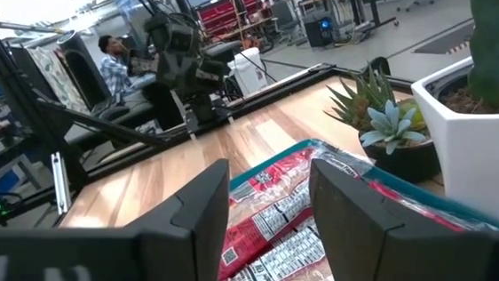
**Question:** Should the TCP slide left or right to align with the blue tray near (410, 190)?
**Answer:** right

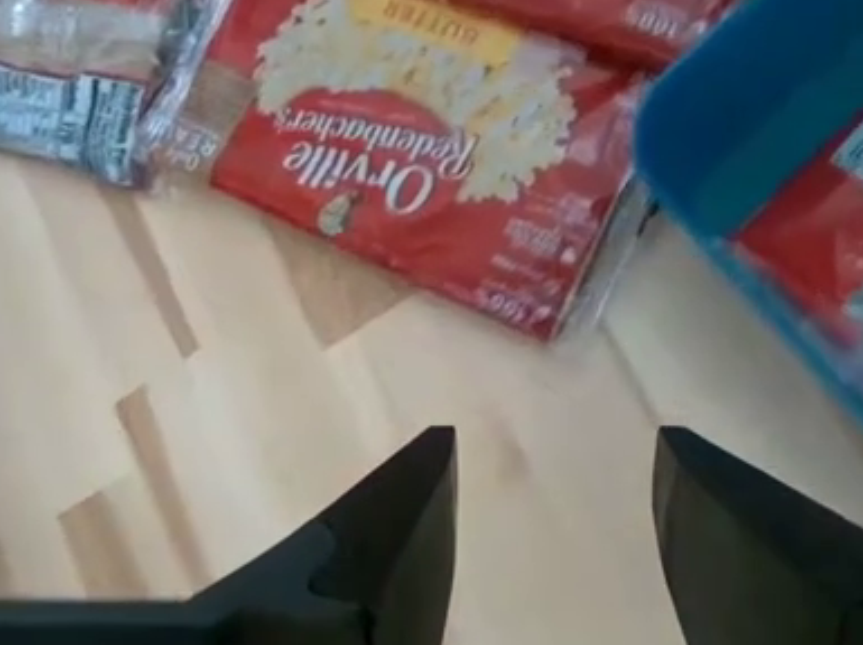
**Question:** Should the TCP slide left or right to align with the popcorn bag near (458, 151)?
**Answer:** left

